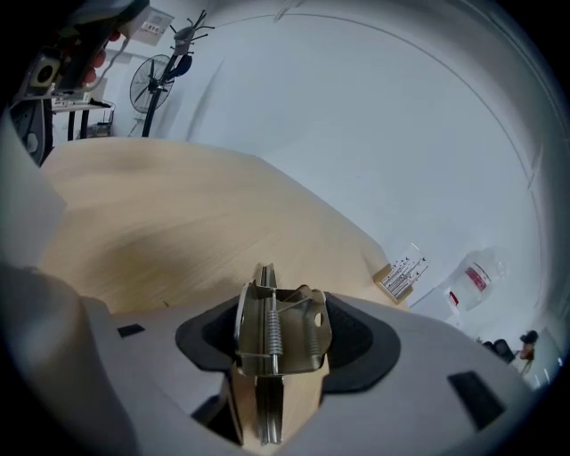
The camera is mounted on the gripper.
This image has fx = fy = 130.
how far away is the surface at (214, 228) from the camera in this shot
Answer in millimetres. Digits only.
187
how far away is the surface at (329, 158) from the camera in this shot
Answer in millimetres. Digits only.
746
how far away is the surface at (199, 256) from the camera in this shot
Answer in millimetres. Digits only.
140
